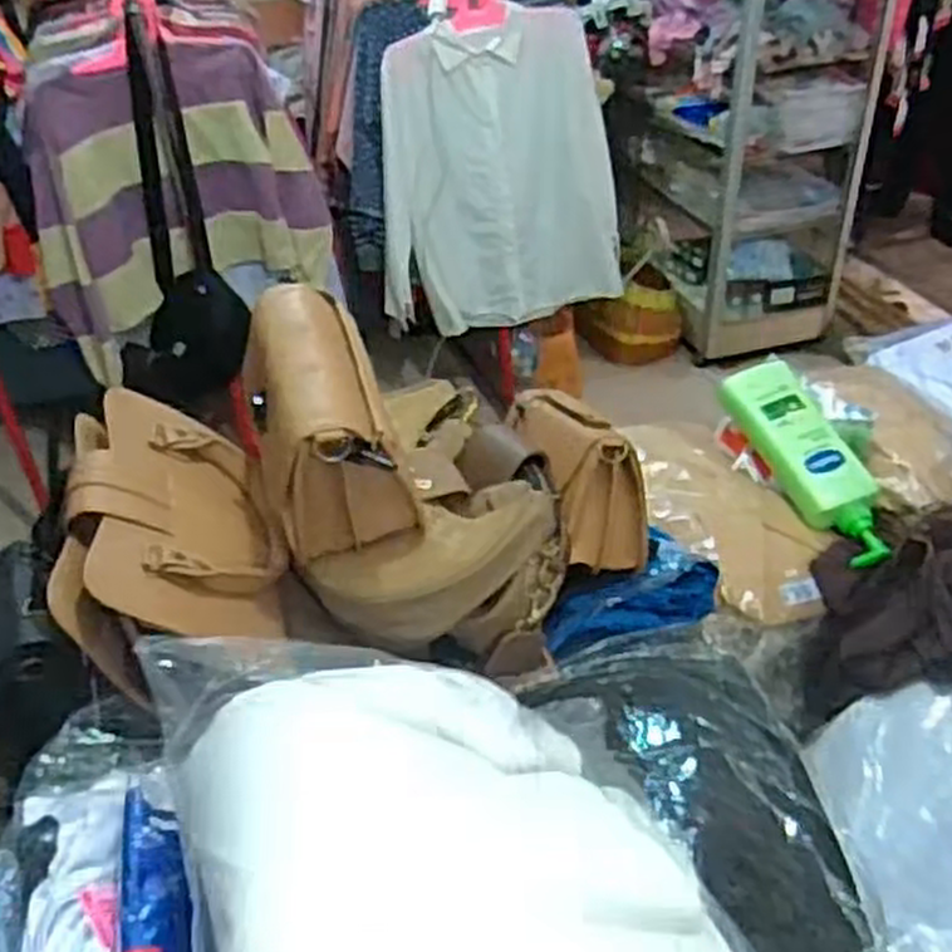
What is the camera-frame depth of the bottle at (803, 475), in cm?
95.2
